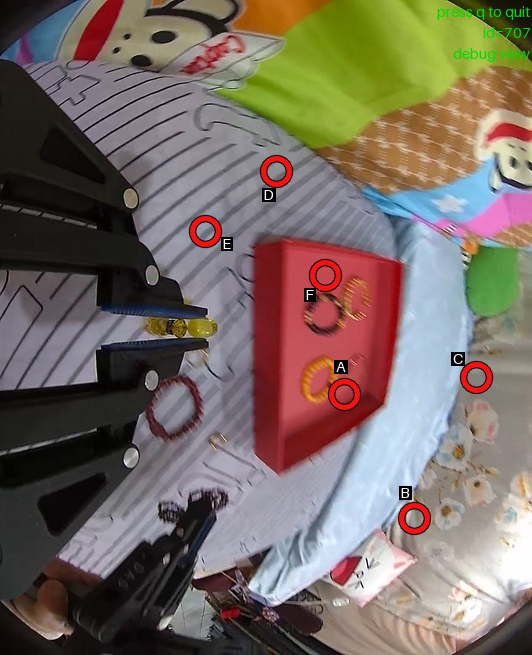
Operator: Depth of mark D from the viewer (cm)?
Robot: 22.8 cm
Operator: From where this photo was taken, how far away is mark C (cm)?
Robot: 80.5 cm
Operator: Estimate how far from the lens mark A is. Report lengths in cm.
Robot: 37.4 cm
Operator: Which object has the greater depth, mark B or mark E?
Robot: Mark B
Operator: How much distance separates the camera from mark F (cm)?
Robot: 29.7 cm
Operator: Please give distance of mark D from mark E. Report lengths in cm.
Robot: 10.5 cm
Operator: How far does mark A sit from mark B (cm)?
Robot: 116.5 cm
